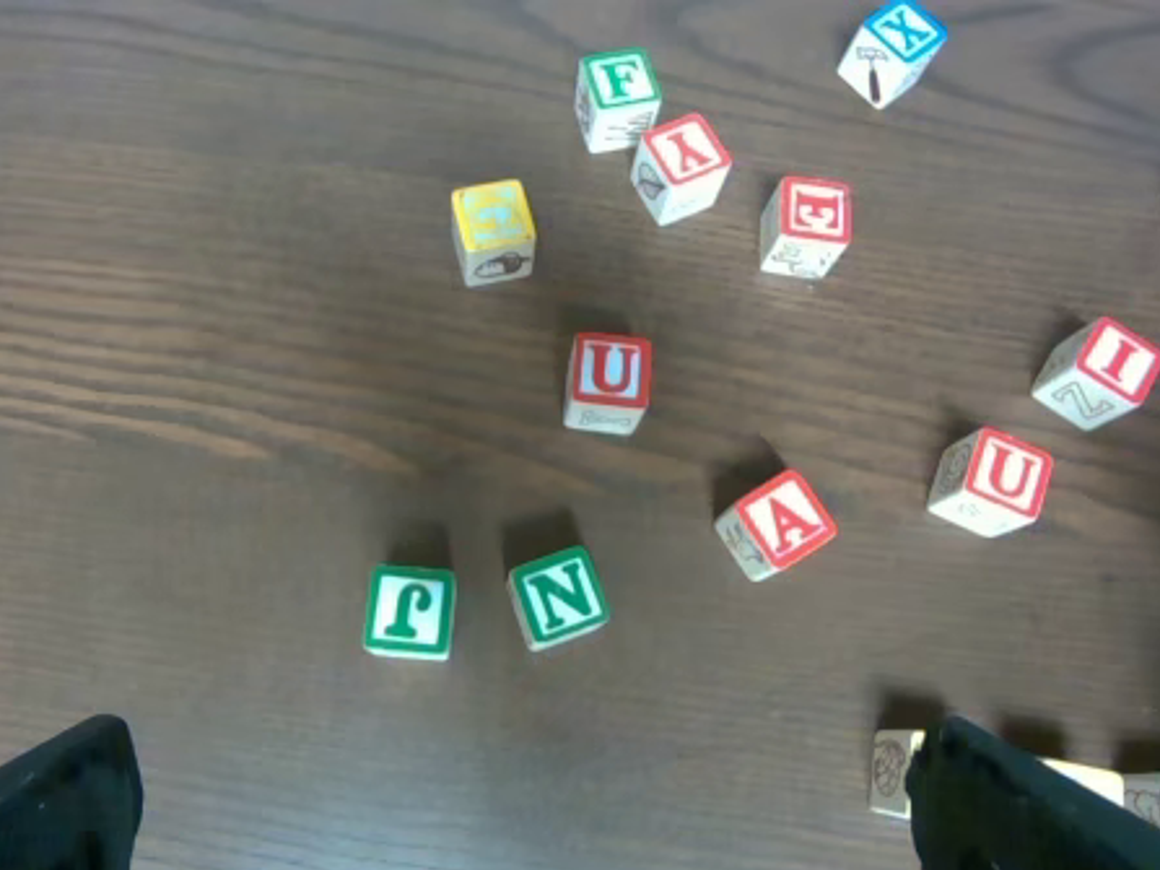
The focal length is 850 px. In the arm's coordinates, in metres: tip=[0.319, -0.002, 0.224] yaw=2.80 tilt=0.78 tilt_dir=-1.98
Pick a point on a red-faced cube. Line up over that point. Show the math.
Red-faced cube: at (774, 528)
Where the gripper would land: (472, 755)
Gap right in the picture ≈ 0.111 m
Gap up in the picture ≈ 0.081 m
Picture right, in the arm's axes = (cos(yaw), sin(yaw)) = (cos(2.80), sin(2.80)) = (-0.942, 0.335)
Picture up, in the arm's axes = (-sin(yaw), cos(yaw)) = (-0.335, -0.942)
Move = gap right × picture right + gap up × picture up = 0.111 × (-0.942, 0.335) + 0.081 × (-0.335, -0.942) = (-0.132, -0.039) m
New position = tip + move = (0.319, -0.002) + (-0.132, -0.039) = (0.187, -0.041) m
Length of the move = √((-0.132)² + (-0.039)²) = 0.138 m
Lined up before moving (within 0.02 m)? 0.138 ≥ 0.02, so no
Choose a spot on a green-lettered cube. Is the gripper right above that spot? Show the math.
Green-lettered cube: at (411, 596)
Where the gripper would land: (472, 755)
Gap right in the picture ≈ -0.024 m
Gap up in the picture ≈ 0.054 m
Picture right, in the arm's axes = (cos(yaw), sin(yaw)) = (cos(2.80), sin(2.80)) = (-0.942, 0.335)
Picture up, in the arm's axes = (-sin(yaw), cos(yaw)) = (-0.335, -0.942)
Move = gap right × picture right + gap up × picture up = -0.024 × (-0.942, 0.335) + 0.054 × (-0.335, -0.942) = (0.005, -0.059) m
New position = tip + move = (0.319, -0.002) + (0.005, -0.059) = (0.324, -0.061) m
Length of the move = √(0.005² + (-0.059)²) = 0.059 m
Lined up (within 0.02 m)? 0.059 ≥ 0.02, so no
